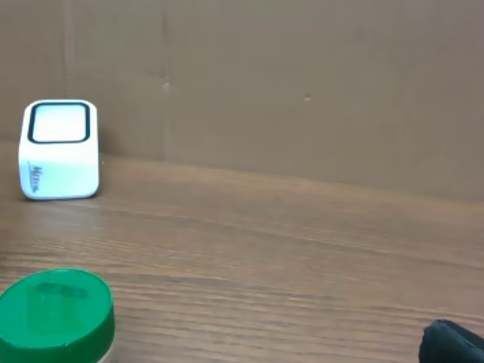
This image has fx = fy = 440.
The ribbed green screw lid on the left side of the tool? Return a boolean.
true
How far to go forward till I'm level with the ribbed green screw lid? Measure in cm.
about 12.2 centimetres
